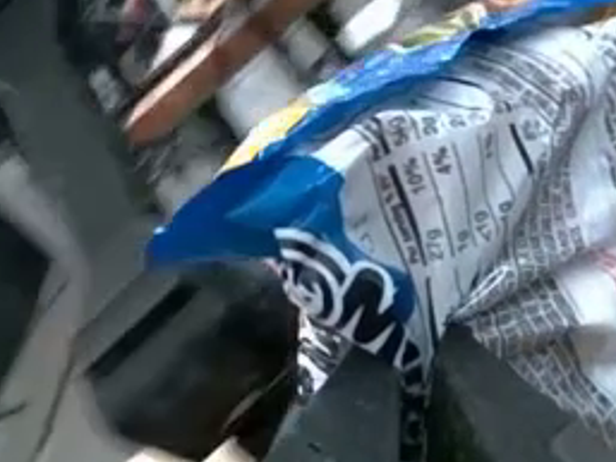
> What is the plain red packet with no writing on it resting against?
The packet isn't plain red; it is mostly blue and white and has printed writing on it.
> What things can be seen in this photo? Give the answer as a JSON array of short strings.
["crinkled blue and white packet with printed text", "dark gripper fingers", "brown bar-like object", "blurry cluttered background"]
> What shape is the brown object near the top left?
Long and straight, like a bar
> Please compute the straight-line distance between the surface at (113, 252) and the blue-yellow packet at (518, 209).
25.8 centimetres.
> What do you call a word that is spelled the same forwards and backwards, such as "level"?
A word that reads the same in both directions is called a palindrome.
